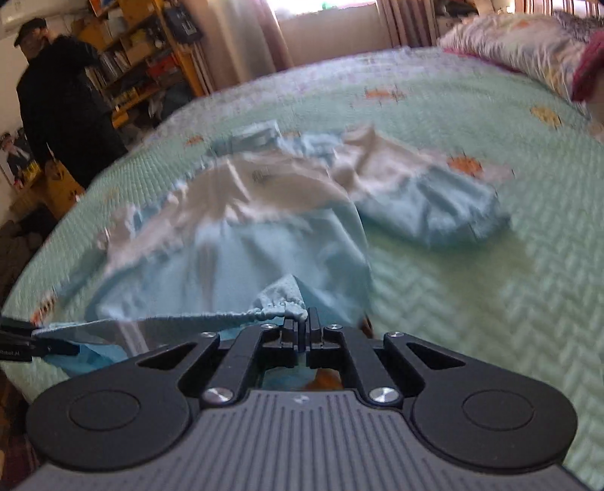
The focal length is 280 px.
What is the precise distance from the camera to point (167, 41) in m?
1.678

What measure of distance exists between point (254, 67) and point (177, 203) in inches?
83.84

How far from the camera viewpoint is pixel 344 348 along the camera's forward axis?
0.274 feet

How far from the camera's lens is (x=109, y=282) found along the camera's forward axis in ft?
1.164

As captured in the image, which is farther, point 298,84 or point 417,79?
point 298,84

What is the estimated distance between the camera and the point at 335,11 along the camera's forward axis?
1754 millimetres

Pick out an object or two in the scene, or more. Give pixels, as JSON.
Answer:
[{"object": "bright window", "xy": [321, 5]}]

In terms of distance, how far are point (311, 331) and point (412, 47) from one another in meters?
2.517

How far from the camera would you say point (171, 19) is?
1.532 meters

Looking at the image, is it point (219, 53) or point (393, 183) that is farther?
point (219, 53)

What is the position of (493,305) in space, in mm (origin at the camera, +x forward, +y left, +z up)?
(187, -154, -48)

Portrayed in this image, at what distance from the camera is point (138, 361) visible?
0.064m

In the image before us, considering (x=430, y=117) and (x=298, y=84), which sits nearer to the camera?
(x=430, y=117)

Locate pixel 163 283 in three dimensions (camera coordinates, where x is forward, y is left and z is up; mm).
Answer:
(328, 176, -47)

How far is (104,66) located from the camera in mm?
1738

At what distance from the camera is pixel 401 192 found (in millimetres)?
316

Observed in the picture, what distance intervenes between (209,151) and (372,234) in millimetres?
533

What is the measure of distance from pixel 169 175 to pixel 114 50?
7.742 feet
